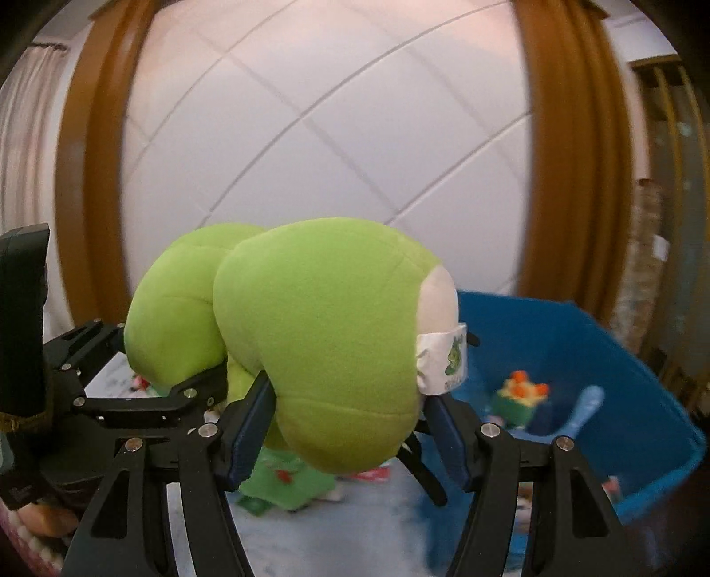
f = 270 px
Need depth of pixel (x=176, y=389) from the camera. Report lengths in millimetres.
approximately 95 mm

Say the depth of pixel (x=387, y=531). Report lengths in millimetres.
approximately 332 mm

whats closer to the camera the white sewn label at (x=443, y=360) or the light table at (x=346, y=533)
the white sewn label

